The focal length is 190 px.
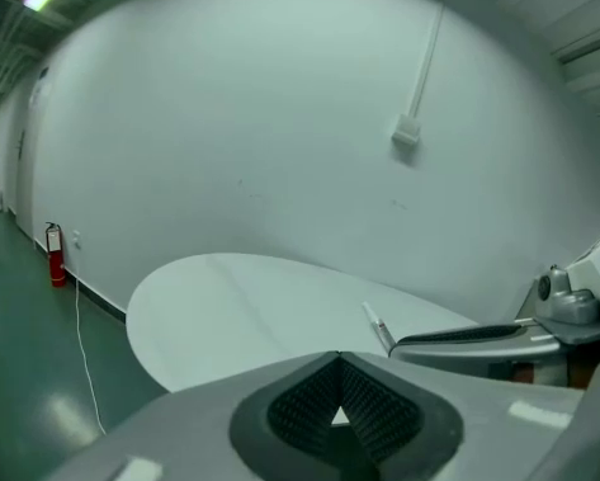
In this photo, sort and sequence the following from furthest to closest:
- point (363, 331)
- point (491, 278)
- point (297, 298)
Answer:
point (491, 278), point (297, 298), point (363, 331)

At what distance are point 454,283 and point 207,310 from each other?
860 mm

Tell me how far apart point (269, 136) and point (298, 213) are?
0.294 meters

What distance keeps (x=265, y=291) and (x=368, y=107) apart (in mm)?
673

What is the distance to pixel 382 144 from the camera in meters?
0.586

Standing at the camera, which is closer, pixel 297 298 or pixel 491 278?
pixel 297 298

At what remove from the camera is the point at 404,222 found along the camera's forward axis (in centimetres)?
62.0

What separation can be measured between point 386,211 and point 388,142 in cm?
24.2

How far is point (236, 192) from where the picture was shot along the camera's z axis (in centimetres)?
70.0

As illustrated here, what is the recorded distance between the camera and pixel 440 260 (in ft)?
2.024

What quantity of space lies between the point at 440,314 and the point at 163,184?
3.965ft

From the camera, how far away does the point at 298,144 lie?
63.4 centimetres

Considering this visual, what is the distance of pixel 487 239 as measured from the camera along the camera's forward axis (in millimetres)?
563

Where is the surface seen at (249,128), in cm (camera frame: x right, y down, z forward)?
(-19.1, -40.1, 65.2)

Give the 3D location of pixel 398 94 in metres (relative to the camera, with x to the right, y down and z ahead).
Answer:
(0.326, -0.534, 0.540)

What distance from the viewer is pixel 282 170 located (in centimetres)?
66.0

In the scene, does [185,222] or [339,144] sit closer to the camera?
[339,144]

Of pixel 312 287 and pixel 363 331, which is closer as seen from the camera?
pixel 363 331

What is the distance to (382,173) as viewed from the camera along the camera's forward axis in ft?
1.982

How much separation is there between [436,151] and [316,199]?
0.478m

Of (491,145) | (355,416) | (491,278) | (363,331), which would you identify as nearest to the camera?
(355,416)

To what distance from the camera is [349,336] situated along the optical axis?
341 millimetres

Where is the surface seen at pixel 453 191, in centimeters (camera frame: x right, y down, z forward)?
(55.9, -20.0, 56.5)
